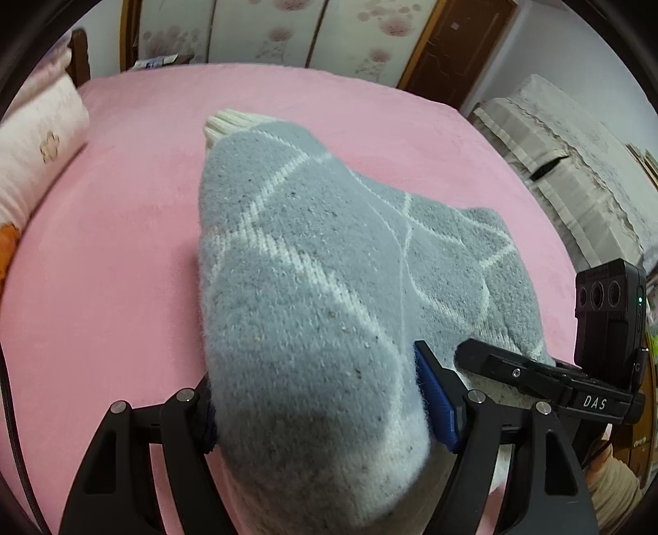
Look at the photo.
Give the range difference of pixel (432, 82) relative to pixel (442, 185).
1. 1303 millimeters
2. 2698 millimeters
1
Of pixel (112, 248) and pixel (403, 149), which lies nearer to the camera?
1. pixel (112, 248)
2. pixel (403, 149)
1
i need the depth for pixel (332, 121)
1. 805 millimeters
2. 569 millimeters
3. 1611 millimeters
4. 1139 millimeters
2
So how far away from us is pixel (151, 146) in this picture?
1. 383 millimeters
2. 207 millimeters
1
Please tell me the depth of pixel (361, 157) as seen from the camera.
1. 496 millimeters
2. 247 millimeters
1
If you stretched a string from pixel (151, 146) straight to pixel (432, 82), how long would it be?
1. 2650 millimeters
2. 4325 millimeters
1
